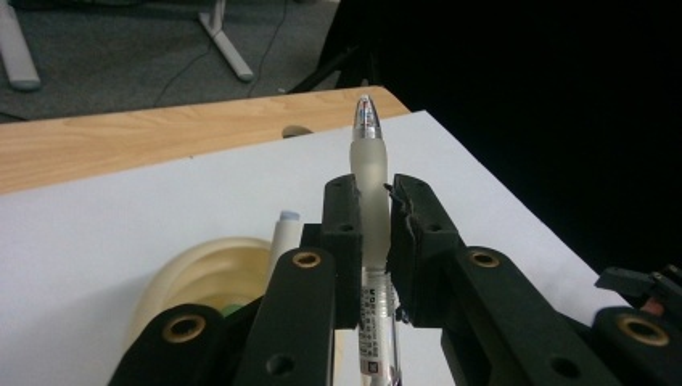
[INFO] the pen at (370, 193) range from camera (m): 0.106
[INFO] the spot at pixel (354, 262) range from camera (m): 0.078
[INFO] the spot at pixel (152, 73) range from camera (m): 1.330
[INFO] the spot at pixel (451, 213) range from camera (m): 0.436
[INFO] the spot at pixel (285, 237) range from camera (m): 0.176
[INFO] the spot at pixel (380, 106) range from camera (m): 0.577
